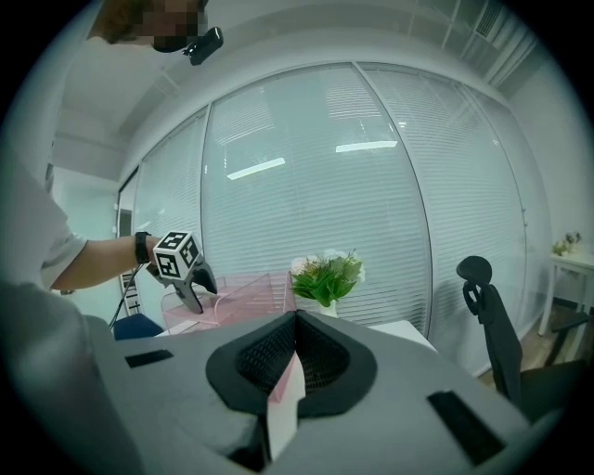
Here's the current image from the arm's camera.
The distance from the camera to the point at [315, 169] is 57.6 centimeters.
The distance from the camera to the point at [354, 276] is 39.3 centimeters.
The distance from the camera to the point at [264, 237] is 60.3 centimeters.
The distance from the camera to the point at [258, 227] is 61.1 centimeters.
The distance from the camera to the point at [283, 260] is 58.2 centimeters.
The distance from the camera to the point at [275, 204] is 60.1 centimeters.
